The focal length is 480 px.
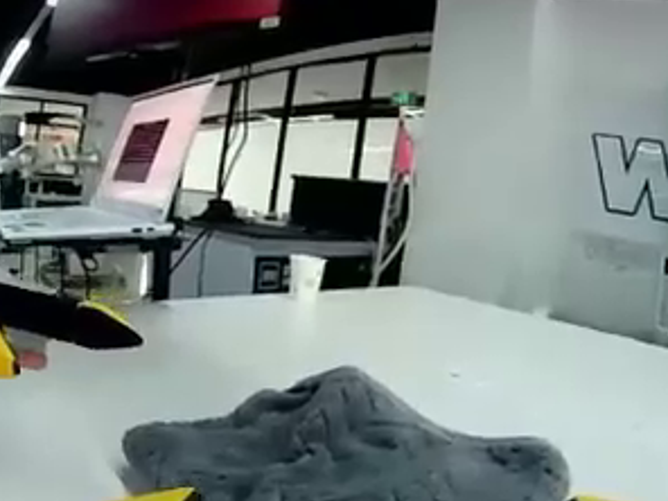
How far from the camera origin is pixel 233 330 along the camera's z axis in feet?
2.250

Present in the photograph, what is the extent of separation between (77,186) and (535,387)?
5.269 m

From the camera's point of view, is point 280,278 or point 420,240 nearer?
point 280,278

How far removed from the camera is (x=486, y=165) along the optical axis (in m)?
2.665

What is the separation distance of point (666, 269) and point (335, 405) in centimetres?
227.3

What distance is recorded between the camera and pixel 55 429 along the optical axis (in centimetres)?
31.6

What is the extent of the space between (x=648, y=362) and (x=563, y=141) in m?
2.074

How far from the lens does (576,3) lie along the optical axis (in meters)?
2.410

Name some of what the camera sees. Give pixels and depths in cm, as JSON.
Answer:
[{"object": "towel", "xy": [346, 477], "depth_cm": 21.3}, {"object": "laptop", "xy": [129, 163], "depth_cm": 82.1}]

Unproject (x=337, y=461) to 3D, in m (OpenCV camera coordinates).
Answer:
(0.001, 0.115, 0.243)

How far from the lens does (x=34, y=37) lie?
156.17 inches

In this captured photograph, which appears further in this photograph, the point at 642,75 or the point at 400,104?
the point at 400,104

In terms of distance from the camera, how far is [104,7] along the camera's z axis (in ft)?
2.410

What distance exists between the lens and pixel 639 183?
7.113 ft

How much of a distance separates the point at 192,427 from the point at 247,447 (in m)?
0.045

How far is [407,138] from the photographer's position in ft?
9.738

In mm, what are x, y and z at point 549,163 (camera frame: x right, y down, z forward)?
(1217, -512, 2491)

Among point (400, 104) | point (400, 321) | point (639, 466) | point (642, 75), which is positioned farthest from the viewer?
point (400, 104)
